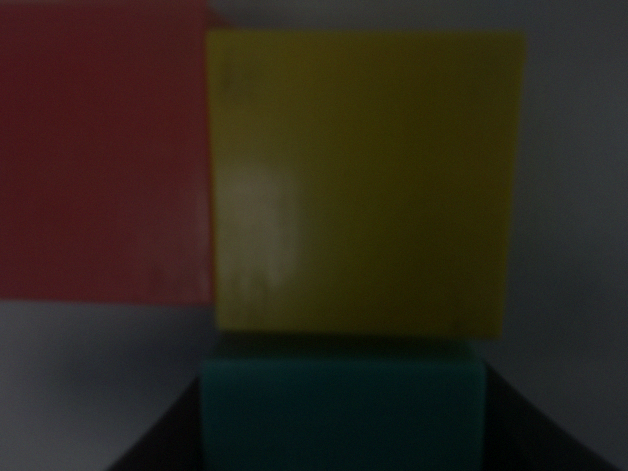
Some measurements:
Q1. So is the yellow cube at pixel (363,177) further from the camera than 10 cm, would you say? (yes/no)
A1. No

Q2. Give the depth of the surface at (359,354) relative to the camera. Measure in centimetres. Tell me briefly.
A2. I'd estimate 8 cm.

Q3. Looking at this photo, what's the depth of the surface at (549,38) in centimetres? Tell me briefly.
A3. Roughly 10 cm.

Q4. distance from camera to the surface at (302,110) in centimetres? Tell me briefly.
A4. Looks like 7 cm.

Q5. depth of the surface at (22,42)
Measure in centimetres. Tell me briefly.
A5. The camera is 8 cm from the surface at (22,42).

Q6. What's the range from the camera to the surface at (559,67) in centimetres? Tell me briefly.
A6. I'd say 10 cm.

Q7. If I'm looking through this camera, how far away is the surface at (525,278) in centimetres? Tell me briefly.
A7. Close to 11 cm.

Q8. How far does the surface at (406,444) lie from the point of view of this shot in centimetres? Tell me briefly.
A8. Maybe 8 cm.

